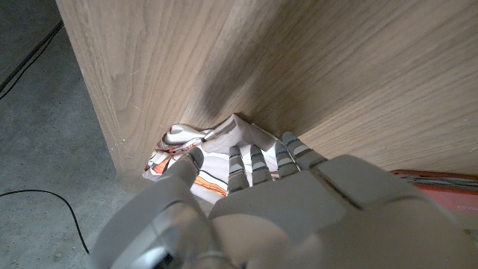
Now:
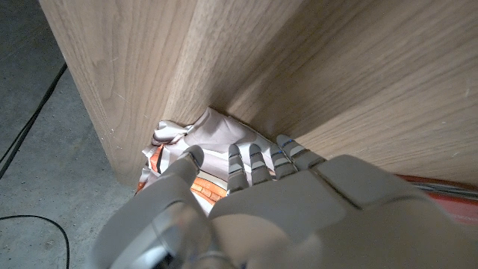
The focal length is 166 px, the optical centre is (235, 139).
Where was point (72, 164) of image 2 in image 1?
[75, 174]
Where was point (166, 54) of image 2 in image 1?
[189, 66]
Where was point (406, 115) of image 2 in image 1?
[428, 114]
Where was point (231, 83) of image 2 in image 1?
[254, 90]
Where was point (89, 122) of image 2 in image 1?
[91, 131]
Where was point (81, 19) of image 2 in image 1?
[105, 36]
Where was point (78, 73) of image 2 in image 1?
[95, 87]
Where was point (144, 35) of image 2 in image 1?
[169, 49]
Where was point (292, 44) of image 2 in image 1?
[320, 52]
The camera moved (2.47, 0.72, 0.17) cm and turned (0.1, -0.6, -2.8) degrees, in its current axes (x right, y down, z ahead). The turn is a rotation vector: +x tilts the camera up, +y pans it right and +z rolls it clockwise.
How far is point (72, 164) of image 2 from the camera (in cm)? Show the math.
In image 1: (75, 174)
Lens distortion: small
Without the rotation = (75, 174) rotated by (-0.1, 0.6, 2.8) degrees = (77, 166)
Shift in x = 77 − 72 = 5 px, too small to triangulate
Depth ≈ 79.9 cm
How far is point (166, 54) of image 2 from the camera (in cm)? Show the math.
In image 1: (189, 66)
Lens distortion: small, but non-square pixels can throw off triangulation
Depth ≈ 14.6 cm
